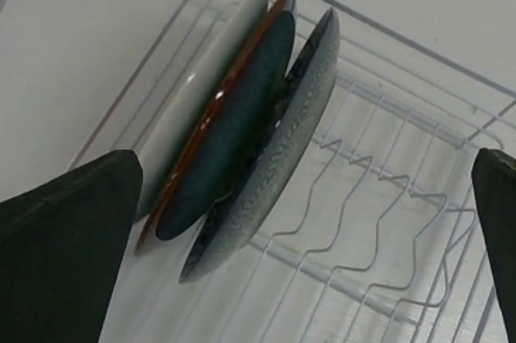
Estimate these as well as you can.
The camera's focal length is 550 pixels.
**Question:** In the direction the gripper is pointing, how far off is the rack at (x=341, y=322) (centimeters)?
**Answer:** 6.8

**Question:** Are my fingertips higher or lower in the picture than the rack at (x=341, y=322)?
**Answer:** higher

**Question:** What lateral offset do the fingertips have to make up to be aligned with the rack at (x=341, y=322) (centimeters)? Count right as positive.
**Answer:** 2.0

